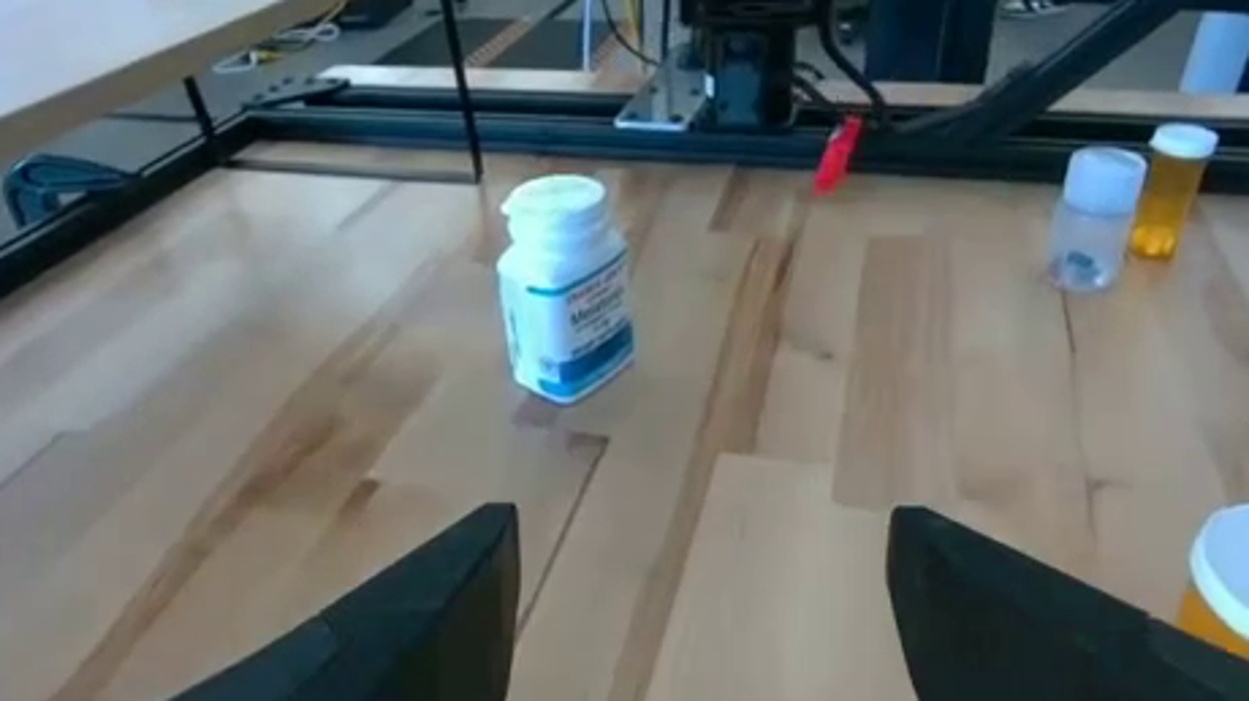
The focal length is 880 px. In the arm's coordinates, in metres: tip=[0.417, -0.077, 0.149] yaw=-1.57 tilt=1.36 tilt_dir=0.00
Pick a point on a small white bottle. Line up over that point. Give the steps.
Small white bottle: at (560, 262)
Where the gripper would land: below the image
Error right in the image ~ -0.036 m
Error up in the image ~ 0.228 m
Image right, in the arm's axes = (cos(yaw), sin(yaw)) = (cos(-1.57), sin(-1.57)) = (0.001, -1.000)
Image up, in the arm's axes = (-sin(yaw), cos(yaw)) = (1.000, 0.001)
Move = error right * image right + error up * image up = -0.036 * (0.001, -1.000) + 0.228 * (1.000, 0.001) = (0.228, 0.036) m
Goal = tip + move = (0.417, -0.077) + (0.228, 0.036) = (0.645, -0.041) m
Length of the move = sqrt(0.228**2 + 0.036**2) = 0.231 m
Lined up before moving (within 0.02 m)? 0.231 >= 0.02, so no
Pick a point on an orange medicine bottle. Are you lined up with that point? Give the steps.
Orange medicine bottle: at (1182, 145)
Where the gripper would land: below the image
Error right in the image ~ 0.250 m
Error up in the image ~ 0.328 m
Image right, in the arm's axes = (cos(yaw), sin(yaw)) = (cos(-1.57), sin(-1.57)) = (0.001, -1.000)
Image up, in the arm's axes = (-sin(yaw), cos(yaw)) = (1.000, 0.001)
Move = error right * image right + error up * image up = 0.250 * (0.001, -1.000) + 0.328 * (1.000, 0.001) = (0.328, -0.250) m
Goal = tip + move = (0.417, -0.077) + (0.328, -0.250) = (0.745, -0.327) m
Length of the move = sqrt(0.328**2 + (-0.250)**2) = 0.412 m
Lined up (within 0.02 m)? 0.412 >= 0.02, so no
